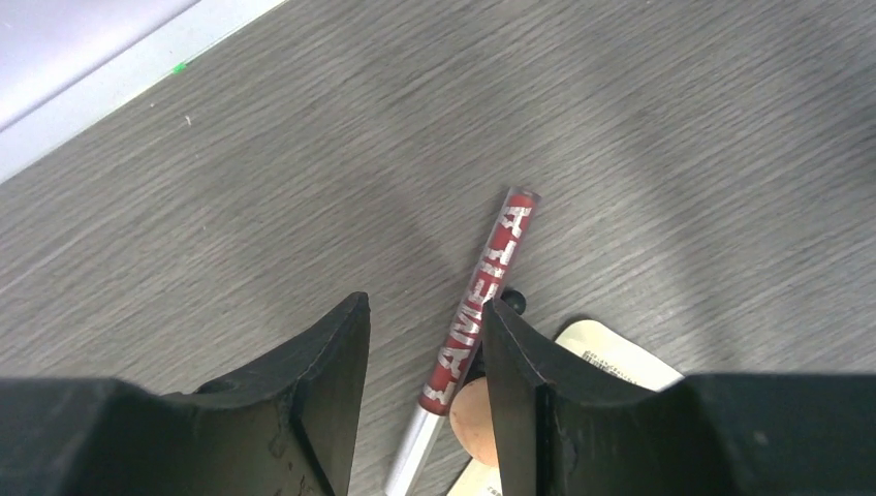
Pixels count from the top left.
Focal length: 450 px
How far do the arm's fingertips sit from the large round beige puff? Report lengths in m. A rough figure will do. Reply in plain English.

0.05 m from the fingertips.

